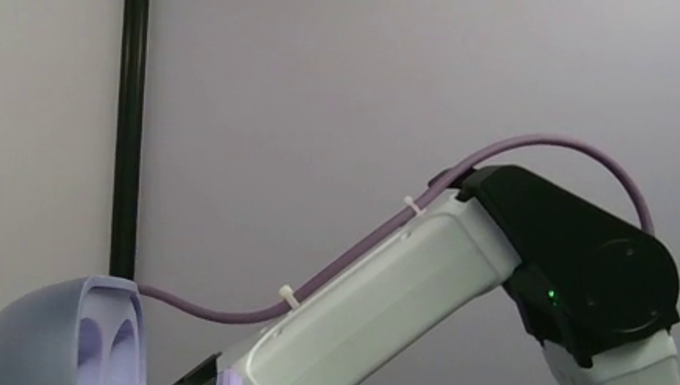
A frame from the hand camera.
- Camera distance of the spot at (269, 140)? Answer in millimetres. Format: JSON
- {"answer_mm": 964}
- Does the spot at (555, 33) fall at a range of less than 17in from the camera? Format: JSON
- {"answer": false}
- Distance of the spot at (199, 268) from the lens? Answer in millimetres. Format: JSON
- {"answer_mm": 1012}
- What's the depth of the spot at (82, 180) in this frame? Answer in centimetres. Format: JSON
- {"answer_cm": 97.8}
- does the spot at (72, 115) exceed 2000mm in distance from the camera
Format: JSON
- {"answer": false}
